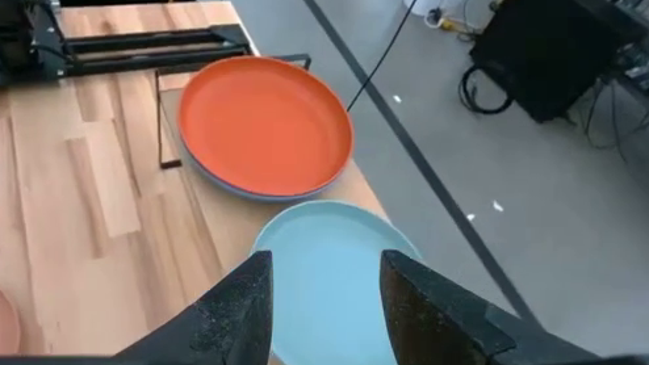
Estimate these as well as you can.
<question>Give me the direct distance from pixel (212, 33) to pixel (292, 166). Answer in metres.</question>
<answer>About 0.464 m.</answer>
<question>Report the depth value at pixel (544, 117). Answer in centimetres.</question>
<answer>About 245.6 cm.</answer>
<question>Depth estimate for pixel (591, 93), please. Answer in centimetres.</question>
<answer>About 260.2 cm.</answer>
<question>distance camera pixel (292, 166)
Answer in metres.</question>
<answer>About 0.466 m.</answer>
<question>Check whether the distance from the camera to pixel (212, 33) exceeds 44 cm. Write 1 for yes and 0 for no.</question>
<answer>1</answer>
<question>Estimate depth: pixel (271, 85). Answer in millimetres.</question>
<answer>About 526 mm.</answer>
